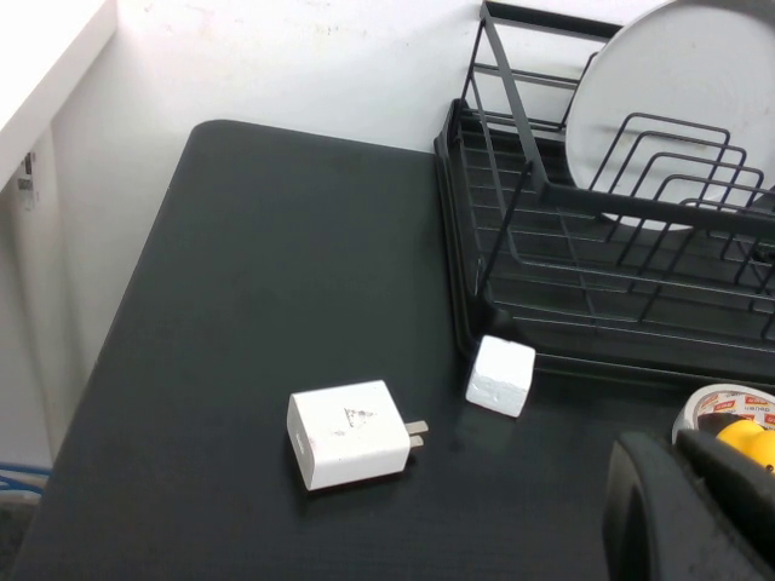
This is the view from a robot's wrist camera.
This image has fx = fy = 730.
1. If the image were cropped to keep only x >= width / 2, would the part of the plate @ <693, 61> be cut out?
no
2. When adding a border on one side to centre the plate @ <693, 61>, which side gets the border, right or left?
right
